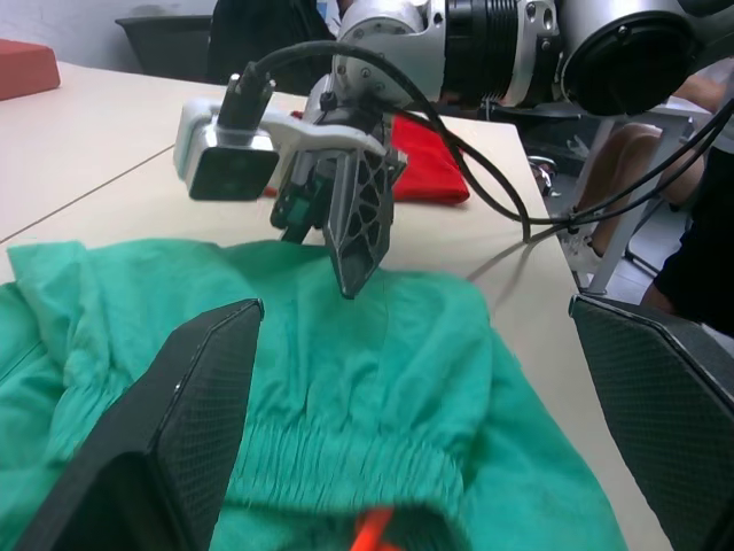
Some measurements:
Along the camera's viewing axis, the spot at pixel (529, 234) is 0.37 m out.
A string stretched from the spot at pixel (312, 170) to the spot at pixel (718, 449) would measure 0.21 m.
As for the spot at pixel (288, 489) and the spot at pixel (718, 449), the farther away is the spot at pixel (288, 489).
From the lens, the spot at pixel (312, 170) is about 0.24 m away.
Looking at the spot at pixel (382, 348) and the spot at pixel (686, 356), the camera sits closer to the spot at pixel (686, 356).
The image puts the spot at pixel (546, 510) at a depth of 0.15 m.
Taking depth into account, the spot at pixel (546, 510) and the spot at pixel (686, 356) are 0.11 m apart.
